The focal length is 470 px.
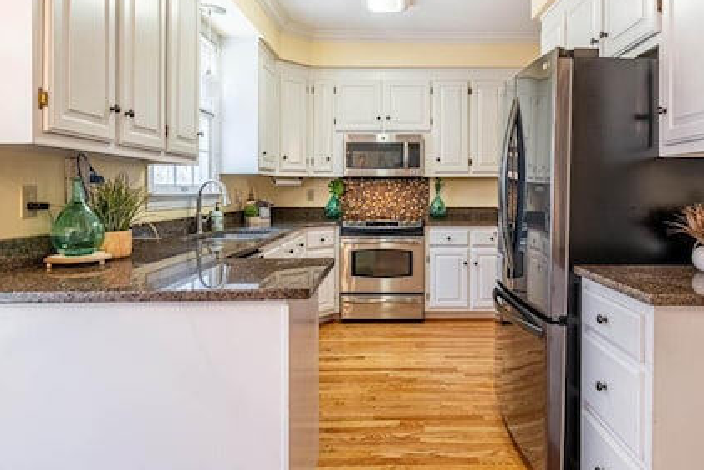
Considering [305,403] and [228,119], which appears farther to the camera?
[228,119]

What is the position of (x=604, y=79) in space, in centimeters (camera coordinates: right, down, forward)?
(97, -60, 165)

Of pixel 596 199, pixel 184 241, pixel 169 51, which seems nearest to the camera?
pixel 596 199

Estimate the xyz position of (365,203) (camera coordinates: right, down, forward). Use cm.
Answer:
(15, -34, 479)

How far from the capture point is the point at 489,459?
2.12 m

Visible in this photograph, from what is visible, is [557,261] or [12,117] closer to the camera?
[12,117]

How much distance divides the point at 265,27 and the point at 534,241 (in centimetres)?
282

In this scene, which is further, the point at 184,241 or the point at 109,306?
the point at 184,241

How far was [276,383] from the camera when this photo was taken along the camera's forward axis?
1344 mm

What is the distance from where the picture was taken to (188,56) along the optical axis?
7.62 feet

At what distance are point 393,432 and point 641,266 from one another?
141 cm

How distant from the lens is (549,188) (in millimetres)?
1736

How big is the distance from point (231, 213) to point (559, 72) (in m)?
2.92

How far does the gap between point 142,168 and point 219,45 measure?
1597mm

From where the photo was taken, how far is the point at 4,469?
1.44m

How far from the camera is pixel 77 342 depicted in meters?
1.39

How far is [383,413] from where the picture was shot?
8.47 ft

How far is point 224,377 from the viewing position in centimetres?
136

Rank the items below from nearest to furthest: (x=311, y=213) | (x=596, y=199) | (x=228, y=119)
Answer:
(x=596, y=199) < (x=228, y=119) < (x=311, y=213)

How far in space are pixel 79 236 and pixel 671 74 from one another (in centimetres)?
217

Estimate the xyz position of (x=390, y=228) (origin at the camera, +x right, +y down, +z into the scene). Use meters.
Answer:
(0.36, -0.07, 4.24)

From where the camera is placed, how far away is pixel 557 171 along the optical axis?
170 cm

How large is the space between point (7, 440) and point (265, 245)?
156cm
